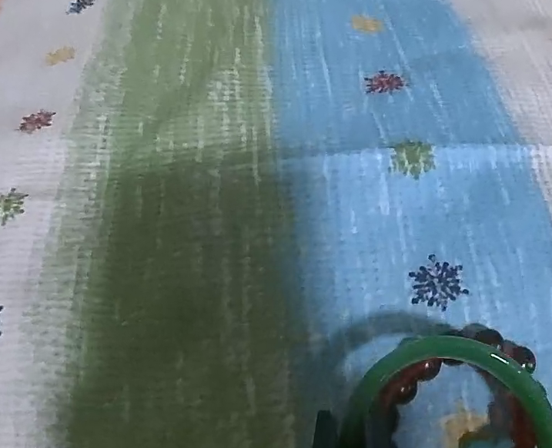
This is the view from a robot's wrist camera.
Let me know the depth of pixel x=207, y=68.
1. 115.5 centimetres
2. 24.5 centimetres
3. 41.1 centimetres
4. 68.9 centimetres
2
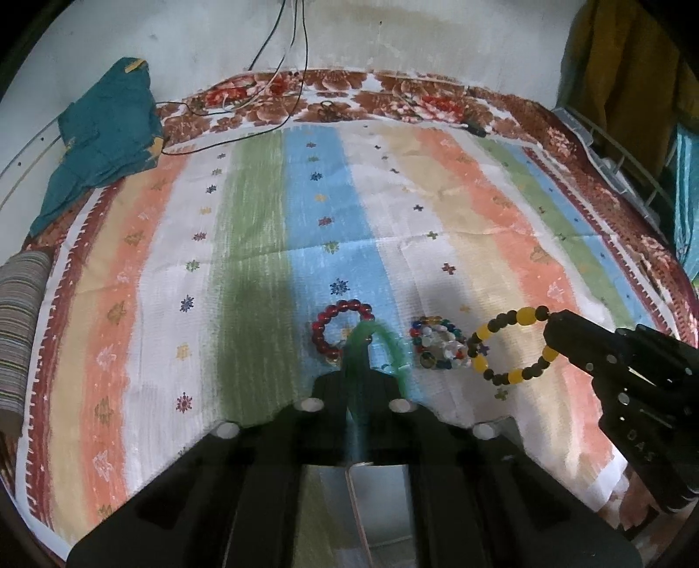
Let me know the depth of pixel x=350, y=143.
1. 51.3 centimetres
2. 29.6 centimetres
1
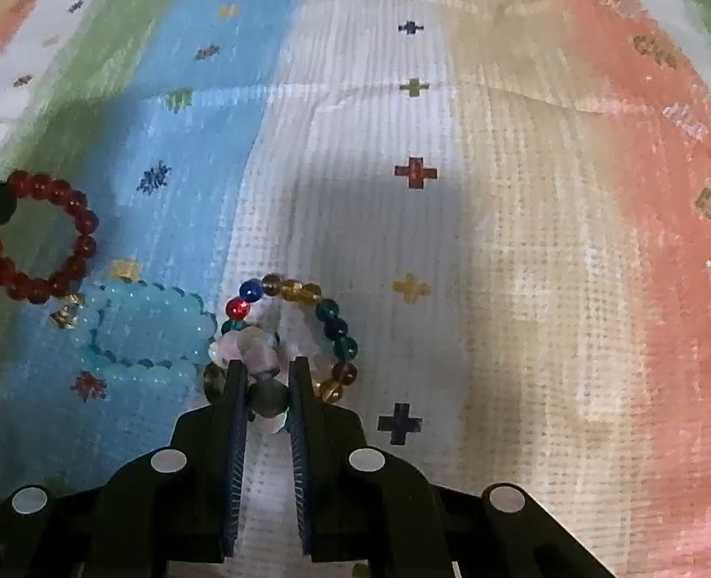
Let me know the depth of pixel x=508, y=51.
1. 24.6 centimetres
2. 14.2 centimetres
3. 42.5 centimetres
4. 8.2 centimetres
1
